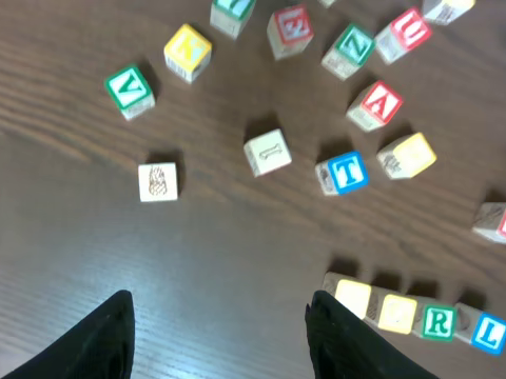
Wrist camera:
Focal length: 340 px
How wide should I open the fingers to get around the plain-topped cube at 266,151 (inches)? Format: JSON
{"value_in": 1.4}
